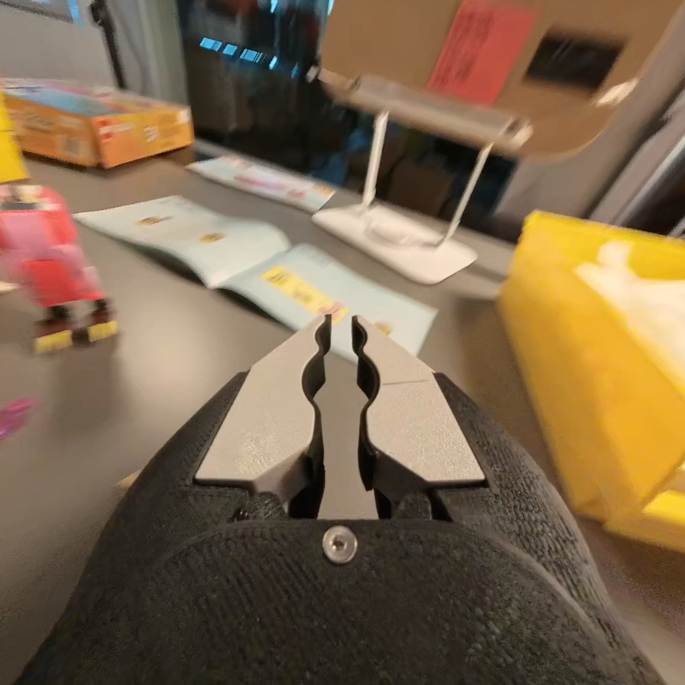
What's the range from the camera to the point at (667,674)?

13.3 cm

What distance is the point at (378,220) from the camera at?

48.6 cm

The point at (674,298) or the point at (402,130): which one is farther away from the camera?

the point at (402,130)

